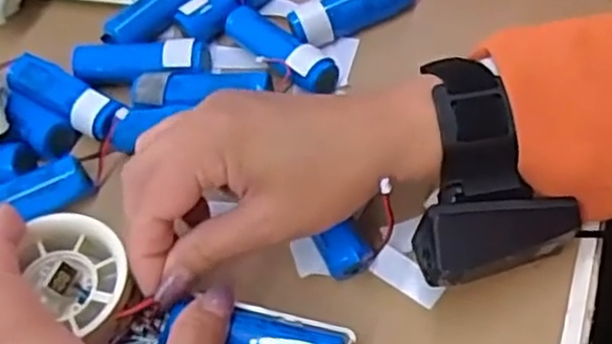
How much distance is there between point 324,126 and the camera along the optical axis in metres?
0.296

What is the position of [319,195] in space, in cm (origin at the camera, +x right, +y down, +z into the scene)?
(0.6, 0.9, 29.8)

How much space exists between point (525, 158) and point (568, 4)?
0.537 feet

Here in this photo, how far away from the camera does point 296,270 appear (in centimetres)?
34.7

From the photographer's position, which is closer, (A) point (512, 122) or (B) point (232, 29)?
(A) point (512, 122)

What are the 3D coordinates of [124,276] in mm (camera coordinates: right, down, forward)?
(-73, 42, 314)

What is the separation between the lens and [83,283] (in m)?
0.321

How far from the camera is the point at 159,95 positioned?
15.52 inches

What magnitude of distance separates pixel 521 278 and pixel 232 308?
0.131m

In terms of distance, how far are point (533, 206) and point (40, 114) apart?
0.845 feet

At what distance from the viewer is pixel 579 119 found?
11.31 inches

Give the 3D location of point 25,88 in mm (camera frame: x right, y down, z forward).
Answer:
(-149, -46, 414)

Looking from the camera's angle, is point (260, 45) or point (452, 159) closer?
point (452, 159)

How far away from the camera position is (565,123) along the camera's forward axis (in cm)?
28.7

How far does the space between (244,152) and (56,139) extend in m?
0.145

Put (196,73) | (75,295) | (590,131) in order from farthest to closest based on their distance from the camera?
1. (196,73)
2. (75,295)
3. (590,131)

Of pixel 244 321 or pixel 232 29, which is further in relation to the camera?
pixel 232 29

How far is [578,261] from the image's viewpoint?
0.329 metres

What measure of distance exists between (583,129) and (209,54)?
224 millimetres

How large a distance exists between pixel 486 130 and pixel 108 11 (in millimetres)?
260

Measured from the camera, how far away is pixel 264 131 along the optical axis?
0.292 meters

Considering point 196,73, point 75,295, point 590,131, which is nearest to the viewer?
point 590,131

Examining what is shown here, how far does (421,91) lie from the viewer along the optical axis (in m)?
0.308
